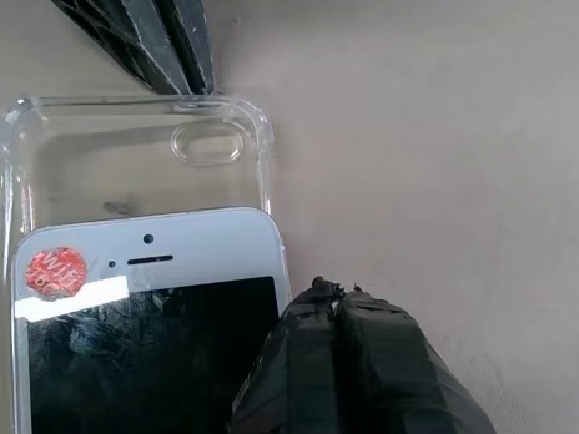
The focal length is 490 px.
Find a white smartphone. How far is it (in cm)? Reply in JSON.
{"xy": [144, 321], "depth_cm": 9.6}
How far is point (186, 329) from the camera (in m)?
0.096
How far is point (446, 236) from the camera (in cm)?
11.1
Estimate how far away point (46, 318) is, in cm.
9.4
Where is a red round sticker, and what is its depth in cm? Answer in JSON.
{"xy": [58, 271], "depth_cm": 9.5}
